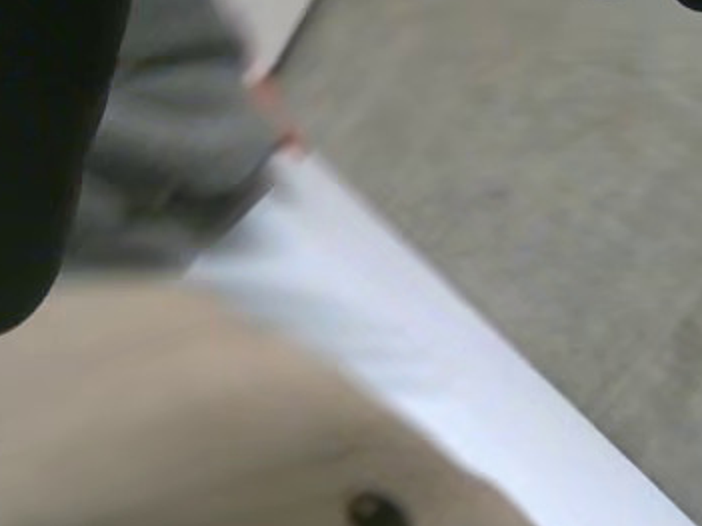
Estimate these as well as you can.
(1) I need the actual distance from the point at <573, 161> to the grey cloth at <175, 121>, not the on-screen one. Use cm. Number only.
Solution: 39.9
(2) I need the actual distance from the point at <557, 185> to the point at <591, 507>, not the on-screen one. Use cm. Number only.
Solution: 31.9
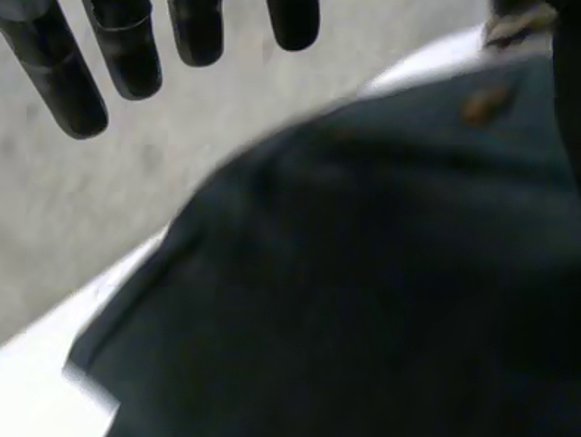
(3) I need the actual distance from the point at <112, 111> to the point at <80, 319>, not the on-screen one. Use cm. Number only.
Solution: 23.2
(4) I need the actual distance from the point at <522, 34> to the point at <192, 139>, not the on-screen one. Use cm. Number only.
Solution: 35.4
